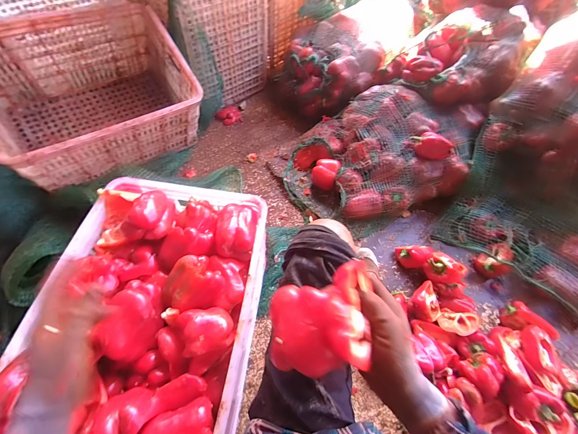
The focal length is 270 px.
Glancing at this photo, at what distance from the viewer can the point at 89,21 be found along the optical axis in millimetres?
783

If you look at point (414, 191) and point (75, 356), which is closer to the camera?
point (75, 356)

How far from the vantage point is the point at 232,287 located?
0.512 m

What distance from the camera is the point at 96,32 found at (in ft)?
2.719

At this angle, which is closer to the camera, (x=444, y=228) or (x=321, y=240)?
(x=321, y=240)

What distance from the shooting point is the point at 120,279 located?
0.521 m

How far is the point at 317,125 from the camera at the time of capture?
104.9cm

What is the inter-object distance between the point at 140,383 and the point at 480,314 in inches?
34.39

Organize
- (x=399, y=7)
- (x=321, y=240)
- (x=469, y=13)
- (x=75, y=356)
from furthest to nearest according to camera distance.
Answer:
(x=399, y=7) → (x=469, y=13) → (x=321, y=240) → (x=75, y=356)

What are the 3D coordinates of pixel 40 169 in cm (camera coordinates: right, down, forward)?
(-63.5, -12.0, 70.2)

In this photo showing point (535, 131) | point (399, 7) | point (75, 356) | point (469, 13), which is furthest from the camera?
point (399, 7)

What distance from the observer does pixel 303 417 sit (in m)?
0.375

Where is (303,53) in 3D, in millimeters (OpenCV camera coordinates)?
(57, -632, 1067)

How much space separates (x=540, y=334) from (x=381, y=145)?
0.654 meters

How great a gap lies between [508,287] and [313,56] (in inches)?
41.58

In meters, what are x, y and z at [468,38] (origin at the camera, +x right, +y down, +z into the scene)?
(0.556, -0.552, 0.853)

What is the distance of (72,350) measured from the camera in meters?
0.263

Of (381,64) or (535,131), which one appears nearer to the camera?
(535,131)

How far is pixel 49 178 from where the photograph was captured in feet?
2.454

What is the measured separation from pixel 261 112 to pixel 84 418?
1.118m

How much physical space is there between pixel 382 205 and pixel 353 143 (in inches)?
9.23

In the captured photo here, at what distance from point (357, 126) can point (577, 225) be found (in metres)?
0.709

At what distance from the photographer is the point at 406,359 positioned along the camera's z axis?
0.920 ft
